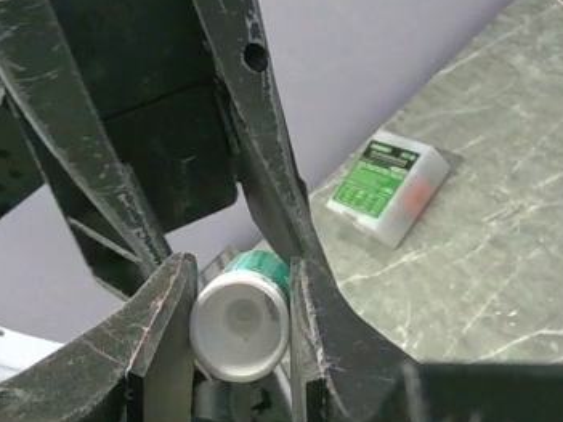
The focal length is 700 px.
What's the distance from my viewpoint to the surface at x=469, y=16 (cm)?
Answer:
83 centimeters
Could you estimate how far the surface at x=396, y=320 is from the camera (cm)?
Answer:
67 centimeters
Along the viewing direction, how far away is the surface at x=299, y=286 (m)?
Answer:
0.12 meters
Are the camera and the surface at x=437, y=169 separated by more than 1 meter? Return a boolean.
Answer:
False
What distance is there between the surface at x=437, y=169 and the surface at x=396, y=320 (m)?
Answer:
0.16 meters
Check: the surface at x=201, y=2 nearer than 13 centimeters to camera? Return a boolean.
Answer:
False
